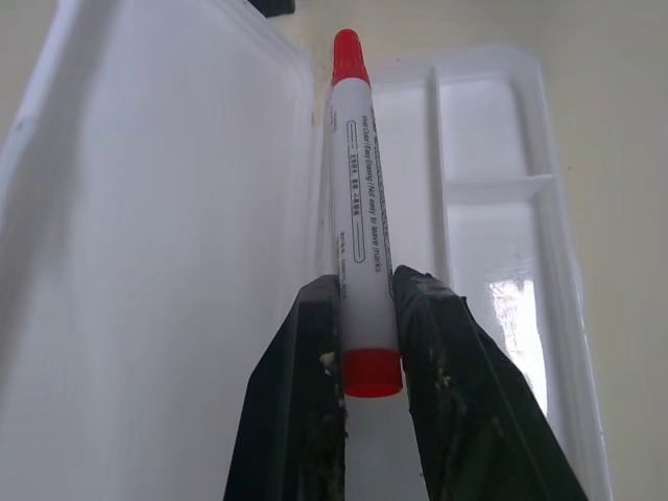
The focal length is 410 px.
estimated depth of the red marker seen at (360, 209): 4.1 inches
range to the point at (302, 306): 3.1 inches
sensor-to-point at (339, 238) distance: 4.1 inches
the point at (460, 395) z distance from camera: 2.4 inches
